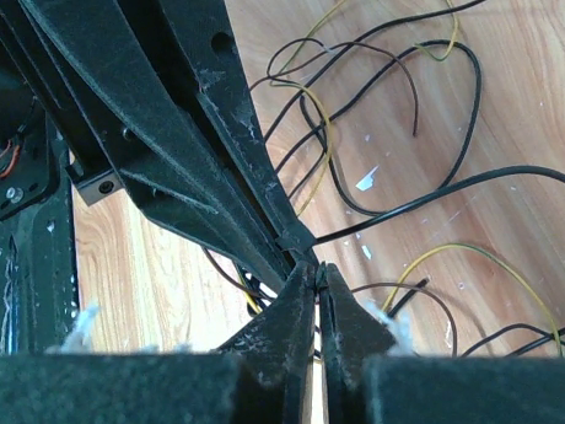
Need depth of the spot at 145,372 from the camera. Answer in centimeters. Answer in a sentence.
The depth is 3.5 centimeters.

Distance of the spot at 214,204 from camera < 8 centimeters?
No.

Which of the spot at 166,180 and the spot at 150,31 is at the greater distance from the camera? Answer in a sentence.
The spot at 166,180 sits farther back.

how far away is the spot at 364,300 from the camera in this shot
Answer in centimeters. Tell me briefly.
Around 25.5 centimeters.

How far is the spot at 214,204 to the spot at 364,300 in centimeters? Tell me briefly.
~13.1 centimeters

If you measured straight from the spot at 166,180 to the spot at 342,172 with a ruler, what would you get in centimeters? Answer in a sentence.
I'd say 14.0 centimeters.

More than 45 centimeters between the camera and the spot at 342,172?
No.

